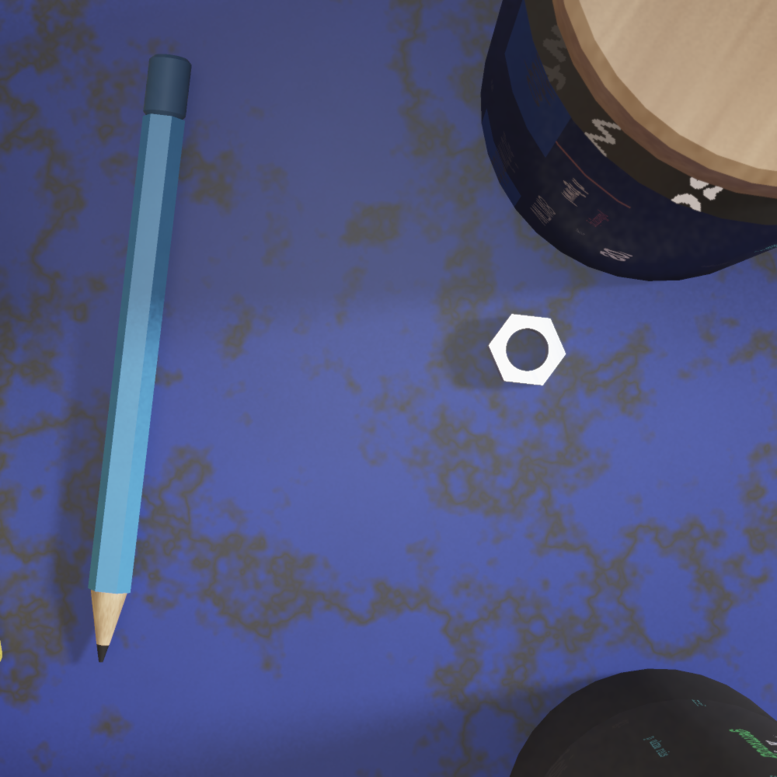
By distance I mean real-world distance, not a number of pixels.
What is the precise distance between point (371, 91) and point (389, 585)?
0.12 m

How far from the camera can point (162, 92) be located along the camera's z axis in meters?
0.37

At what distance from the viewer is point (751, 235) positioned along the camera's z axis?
10.86 inches

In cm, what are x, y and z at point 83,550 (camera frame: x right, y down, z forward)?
(-7.5, 4.0, 38.2)

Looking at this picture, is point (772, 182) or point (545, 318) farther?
point (545, 318)

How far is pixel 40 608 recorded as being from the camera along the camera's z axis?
1.254ft

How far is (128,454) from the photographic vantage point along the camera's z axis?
37.3cm

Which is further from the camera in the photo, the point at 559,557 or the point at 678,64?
the point at 559,557

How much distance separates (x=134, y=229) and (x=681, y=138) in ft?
0.56

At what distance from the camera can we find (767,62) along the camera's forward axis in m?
0.24

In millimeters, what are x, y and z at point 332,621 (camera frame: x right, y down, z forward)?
(-14, 57, 382)

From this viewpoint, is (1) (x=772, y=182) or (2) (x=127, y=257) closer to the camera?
(1) (x=772, y=182)

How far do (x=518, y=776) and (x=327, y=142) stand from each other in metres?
0.16

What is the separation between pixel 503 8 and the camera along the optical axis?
1.003 feet

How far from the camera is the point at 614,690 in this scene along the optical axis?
14.39 inches

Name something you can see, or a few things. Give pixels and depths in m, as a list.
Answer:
- pencil (137, 341): 0.373 m

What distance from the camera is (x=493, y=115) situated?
1.133ft

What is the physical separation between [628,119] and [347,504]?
0.16 metres
